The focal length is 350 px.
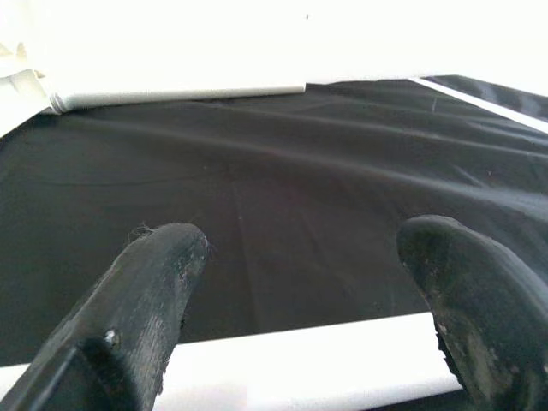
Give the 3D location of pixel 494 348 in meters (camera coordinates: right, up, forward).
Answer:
(0.042, -0.028, 0.066)

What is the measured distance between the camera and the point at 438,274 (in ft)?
0.267

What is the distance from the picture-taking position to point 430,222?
0.302ft

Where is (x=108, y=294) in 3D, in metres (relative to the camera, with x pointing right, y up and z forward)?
(-0.030, -0.017, 0.062)

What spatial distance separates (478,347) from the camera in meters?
0.070

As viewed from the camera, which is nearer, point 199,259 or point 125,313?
point 125,313

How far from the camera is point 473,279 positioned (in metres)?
0.069

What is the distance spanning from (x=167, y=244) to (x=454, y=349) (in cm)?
6.9

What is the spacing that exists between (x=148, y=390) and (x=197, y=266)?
32mm

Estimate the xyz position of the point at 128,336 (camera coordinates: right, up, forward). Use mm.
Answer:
(-25, -23, 59)

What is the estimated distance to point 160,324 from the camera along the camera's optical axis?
0.229ft

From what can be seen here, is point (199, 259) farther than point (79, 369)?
Yes

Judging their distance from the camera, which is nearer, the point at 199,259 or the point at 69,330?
the point at 69,330

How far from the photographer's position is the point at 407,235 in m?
0.099

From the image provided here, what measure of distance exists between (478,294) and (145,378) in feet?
0.216

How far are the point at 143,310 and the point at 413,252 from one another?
69 mm

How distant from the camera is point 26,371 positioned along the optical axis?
0.184ft

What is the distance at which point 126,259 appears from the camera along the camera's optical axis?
7.2cm

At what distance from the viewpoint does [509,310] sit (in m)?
0.062
